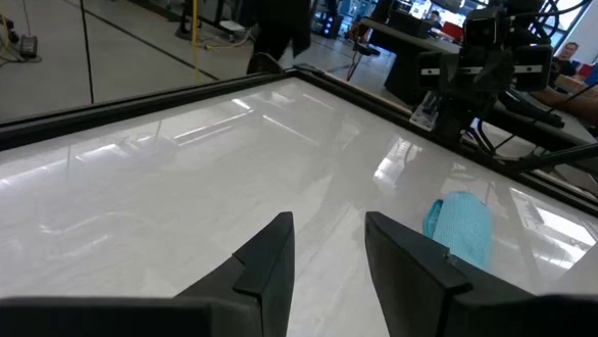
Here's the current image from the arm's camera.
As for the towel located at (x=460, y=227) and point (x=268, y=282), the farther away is the towel located at (x=460, y=227).
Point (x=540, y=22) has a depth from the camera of 0.53 metres.
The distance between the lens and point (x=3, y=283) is 0.22 metres.
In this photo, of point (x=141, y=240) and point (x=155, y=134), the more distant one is point (x=155, y=134).
